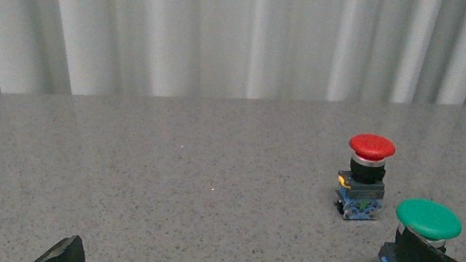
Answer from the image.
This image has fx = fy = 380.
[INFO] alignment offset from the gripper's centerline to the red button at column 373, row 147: Right 0.142 metres, down 0.084 metres.
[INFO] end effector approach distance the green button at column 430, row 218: 0.117 metres.
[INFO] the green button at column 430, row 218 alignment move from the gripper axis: Right 0.142 metres, down 0.087 metres.
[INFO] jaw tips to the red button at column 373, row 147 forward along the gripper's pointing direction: 0.212 metres.
